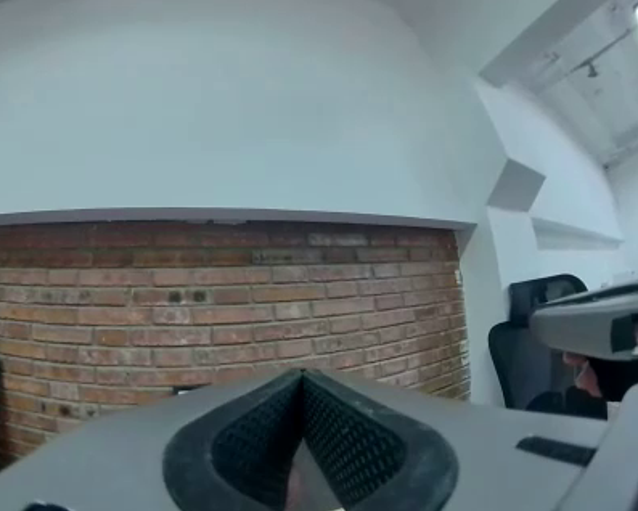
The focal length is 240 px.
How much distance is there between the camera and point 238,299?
0.68 m

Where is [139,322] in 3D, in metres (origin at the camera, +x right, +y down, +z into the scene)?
(-0.509, 0.193, 0.568)

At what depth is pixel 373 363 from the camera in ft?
2.58

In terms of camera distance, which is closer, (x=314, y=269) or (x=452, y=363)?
(x=314, y=269)

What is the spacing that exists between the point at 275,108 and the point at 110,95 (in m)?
0.55

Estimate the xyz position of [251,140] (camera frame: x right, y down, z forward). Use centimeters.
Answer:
(-19.3, -33.8, 64.7)

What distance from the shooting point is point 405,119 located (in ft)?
2.94

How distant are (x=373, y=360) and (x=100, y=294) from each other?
89.3cm

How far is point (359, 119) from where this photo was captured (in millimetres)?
806

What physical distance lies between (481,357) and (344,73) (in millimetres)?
1291

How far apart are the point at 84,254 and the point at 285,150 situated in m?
0.70

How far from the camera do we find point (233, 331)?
65.8 centimetres

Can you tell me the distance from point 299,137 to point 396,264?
0.56m

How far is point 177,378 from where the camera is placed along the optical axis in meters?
0.57

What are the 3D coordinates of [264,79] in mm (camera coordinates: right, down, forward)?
(-179, -613, 713)

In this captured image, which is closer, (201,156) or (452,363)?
(201,156)

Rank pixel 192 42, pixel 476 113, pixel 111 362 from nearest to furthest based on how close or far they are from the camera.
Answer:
pixel 111 362, pixel 192 42, pixel 476 113

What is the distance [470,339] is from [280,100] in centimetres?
118.8

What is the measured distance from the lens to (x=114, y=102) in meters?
0.52

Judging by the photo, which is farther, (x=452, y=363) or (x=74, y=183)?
(x=452, y=363)

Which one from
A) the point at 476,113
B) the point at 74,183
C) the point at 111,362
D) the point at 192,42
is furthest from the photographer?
the point at 476,113

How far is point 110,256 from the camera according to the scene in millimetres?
569

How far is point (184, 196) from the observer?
554 mm
